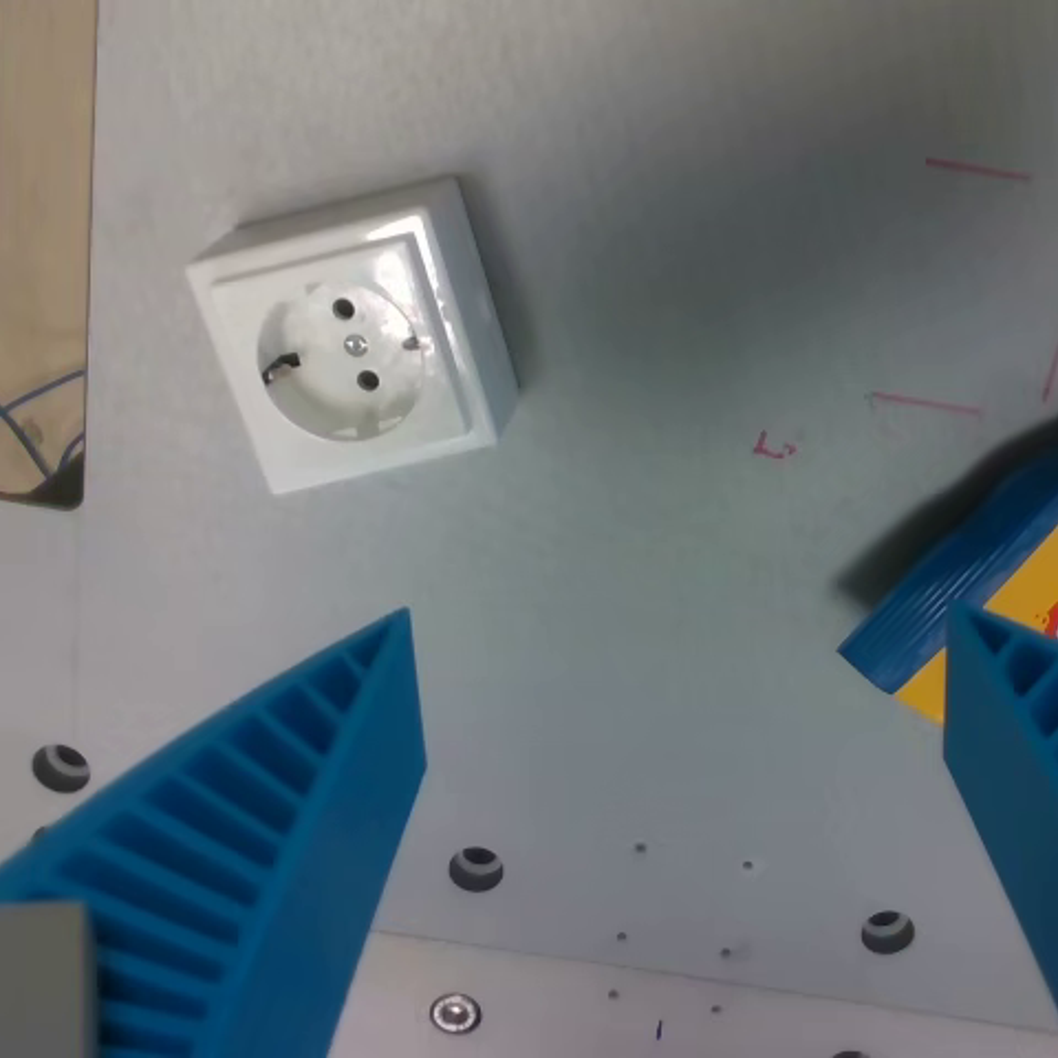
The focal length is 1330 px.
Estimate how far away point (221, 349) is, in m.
0.330
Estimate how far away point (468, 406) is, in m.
0.334
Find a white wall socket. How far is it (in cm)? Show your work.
Location: (349, 309)
Opposite edges: (223, 372), (493, 304)
Span in pixels = √((493 - 223)² + (372 - 304)²) = 278 px
True span ≈ 7.1 cm
Distance from the camera = focal length × true span / span in pixels = 1330 × 7.1 / 278 = 34.0 cm
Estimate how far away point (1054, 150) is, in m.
0.354
